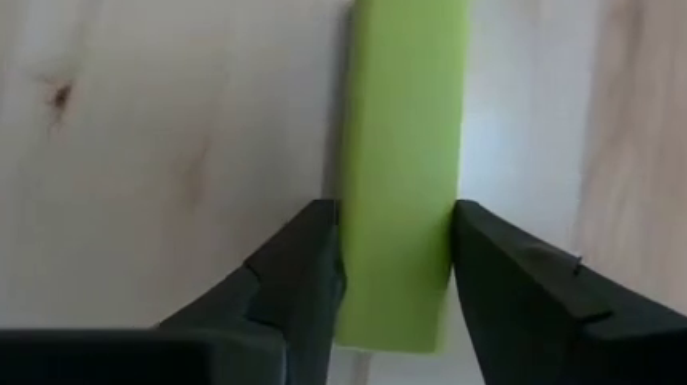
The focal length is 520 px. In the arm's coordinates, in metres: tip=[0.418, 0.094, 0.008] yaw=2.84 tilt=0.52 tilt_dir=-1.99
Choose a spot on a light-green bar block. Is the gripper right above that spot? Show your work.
Light-green bar block: at (403, 130)
Spot straight below the gripper: (397, 220)
Offset right in the picture ≈ 0.000 m
Offset up in the picture ≈ 0.018 m
Picture right, in the arm's axes = (cos(yaw), sin(yaw)) = (cos(2.84), sin(2.84)) = (-0.955, 0.297)
Picture up, in the arm's axes = (-sin(yaw), cos(yaw)) = (-0.297, -0.955)
Move = offset right × picture right + offset up × picture up = 0.000 × (-0.955, 0.297) + 0.018 × (-0.297, -0.955) = (-0.005, -0.017) m
Goal = tip + move = (0.418, 0.094) + (-0.005, -0.017) = (0.413, 0.077) m
Distance to move = √((-0.005)² + (-0.017)²) = 0.018 m
Lined up (within 0.02 m)? 0.018 < 0.02, so yes
